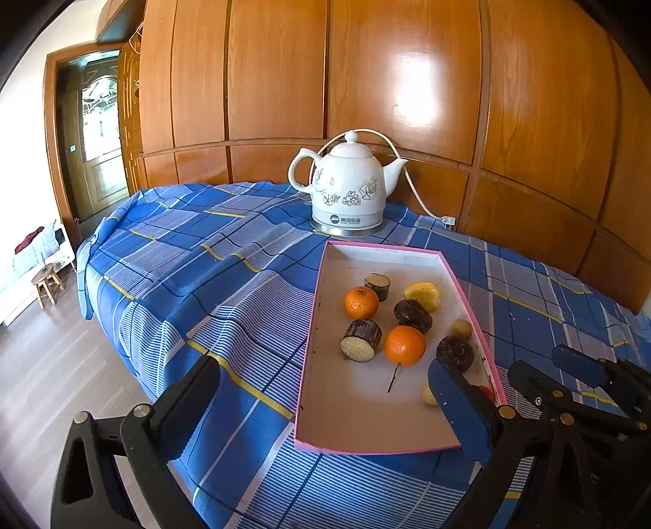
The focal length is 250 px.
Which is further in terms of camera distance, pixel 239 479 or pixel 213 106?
pixel 213 106

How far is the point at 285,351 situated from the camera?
0.256 metres

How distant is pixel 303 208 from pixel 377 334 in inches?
16.40

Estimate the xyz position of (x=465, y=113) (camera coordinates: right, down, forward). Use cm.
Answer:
(31.6, -38.2, 39.4)

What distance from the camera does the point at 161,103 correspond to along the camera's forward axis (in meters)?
0.741

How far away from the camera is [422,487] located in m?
0.143

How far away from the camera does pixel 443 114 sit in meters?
0.423

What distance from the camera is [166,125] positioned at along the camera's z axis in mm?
808

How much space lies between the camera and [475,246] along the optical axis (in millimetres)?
480

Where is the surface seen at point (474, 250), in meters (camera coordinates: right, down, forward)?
(0.322, -0.072, 0.463)

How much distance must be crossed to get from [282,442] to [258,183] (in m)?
0.752

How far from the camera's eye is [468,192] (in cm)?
50.0

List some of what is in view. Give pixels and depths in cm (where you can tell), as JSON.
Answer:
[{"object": "white flowered electric kettle", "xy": [346, 185], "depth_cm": 42.3}, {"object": "pink-rimmed shallow box", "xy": [321, 293]}, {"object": "small stool", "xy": [46, 283]}, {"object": "wood-panelled wall", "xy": [407, 80], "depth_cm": 41.0}]

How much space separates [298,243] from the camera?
438mm

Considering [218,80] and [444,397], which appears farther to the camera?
[218,80]

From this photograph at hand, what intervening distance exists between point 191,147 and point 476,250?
1.060 metres

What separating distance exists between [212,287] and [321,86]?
22.58 inches

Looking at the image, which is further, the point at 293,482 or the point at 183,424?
the point at 293,482
